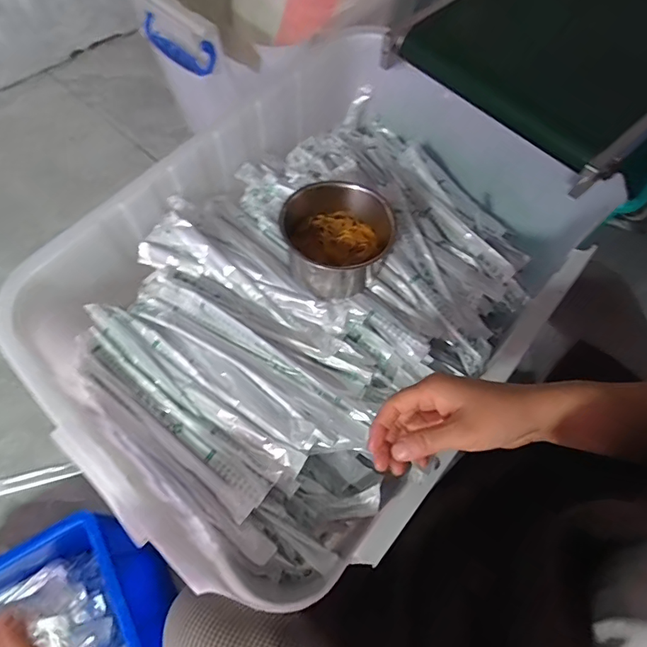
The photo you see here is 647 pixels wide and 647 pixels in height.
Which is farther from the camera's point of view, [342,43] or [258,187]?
[342,43]

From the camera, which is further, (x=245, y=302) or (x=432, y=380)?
(x=245, y=302)

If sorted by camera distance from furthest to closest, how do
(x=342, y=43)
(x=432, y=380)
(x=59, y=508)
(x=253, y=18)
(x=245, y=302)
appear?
(x=253, y=18)
(x=59, y=508)
(x=342, y=43)
(x=245, y=302)
(x=432, y=380)

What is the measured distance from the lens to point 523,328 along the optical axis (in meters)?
0.51

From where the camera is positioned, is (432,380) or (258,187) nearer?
(432,380)

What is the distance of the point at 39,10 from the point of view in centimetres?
110.5

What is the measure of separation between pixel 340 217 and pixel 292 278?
3.98 inches

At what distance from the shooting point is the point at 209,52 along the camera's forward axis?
0.75 m

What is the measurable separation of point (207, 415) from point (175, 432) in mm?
42

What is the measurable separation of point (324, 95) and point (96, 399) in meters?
0.60

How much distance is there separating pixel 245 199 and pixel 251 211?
0.123ft

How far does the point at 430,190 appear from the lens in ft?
2.27

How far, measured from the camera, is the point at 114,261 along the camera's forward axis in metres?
0.60

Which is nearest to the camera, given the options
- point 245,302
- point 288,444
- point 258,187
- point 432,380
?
point 432,380

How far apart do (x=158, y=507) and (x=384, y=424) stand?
249 mm

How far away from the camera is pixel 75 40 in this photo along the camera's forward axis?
121.5 centimetres

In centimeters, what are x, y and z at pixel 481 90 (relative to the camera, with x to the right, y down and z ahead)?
(21.5, -31.8, 63.0)

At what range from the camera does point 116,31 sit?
4.227 feet

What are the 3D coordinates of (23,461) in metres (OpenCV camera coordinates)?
(-0.572, 0.264, 0.845)

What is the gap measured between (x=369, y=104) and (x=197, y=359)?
55.7cm

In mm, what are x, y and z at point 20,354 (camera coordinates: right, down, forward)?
(-332, 34, 488)

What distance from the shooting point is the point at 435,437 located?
12.95 inches

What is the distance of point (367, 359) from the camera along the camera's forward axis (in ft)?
1.75
